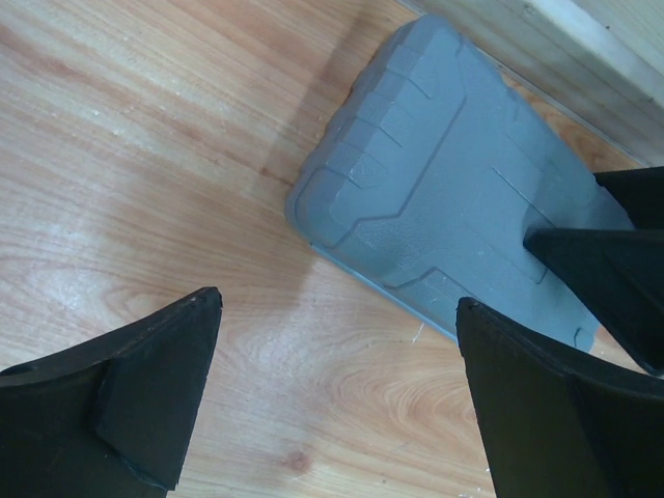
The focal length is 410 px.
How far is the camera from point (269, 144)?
20.2cm

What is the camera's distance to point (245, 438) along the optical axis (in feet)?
0.69

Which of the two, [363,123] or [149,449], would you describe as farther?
[363,123]

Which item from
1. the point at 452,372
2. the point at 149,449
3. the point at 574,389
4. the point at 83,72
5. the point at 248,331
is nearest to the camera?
the point at 574,389

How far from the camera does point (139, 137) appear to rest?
179mm

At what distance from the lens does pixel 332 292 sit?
222mm

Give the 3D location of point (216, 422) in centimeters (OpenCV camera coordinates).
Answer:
(-6.2, 8.6, 20.4)

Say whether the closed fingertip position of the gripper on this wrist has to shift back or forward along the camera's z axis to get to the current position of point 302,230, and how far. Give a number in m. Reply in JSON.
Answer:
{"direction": "forward", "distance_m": 0.030}

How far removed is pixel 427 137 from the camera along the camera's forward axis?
180 mm

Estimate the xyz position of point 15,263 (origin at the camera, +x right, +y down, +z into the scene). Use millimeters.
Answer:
(-134, 4, 166)

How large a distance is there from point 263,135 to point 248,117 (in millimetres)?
11

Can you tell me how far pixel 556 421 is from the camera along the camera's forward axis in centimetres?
7.9

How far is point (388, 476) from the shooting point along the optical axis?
248 mm

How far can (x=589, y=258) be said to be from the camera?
18.8cm

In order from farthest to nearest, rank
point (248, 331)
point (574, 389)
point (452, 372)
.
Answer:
point (452, 372)
point (248, 331)
point (574, 389)

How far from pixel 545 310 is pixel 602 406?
16.8cm

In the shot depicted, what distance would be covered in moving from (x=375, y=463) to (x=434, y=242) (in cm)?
14.5

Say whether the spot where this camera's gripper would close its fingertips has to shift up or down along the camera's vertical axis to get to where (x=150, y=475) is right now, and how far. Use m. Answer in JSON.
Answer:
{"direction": "down", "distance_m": 0.036}

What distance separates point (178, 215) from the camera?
0.19 metres

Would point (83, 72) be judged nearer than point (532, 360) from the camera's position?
No

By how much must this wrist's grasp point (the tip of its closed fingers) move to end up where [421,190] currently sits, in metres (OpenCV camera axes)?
(0.038, -0.046, 0.032)

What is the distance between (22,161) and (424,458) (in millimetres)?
267

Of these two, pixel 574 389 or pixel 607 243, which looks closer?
pixel 574 389

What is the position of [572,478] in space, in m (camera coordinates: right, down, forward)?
(0.043, 0.042, 0.074)

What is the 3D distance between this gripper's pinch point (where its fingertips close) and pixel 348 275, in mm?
76

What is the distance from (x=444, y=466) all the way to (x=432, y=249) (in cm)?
16.4

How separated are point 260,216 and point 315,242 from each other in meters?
0.04
